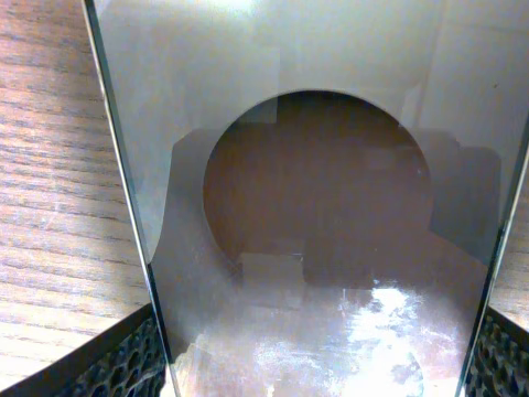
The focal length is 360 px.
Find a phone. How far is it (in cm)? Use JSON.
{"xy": [323, 121], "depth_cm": 7.0}
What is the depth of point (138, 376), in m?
0.084
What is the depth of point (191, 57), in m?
0.066
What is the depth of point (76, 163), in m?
0.077
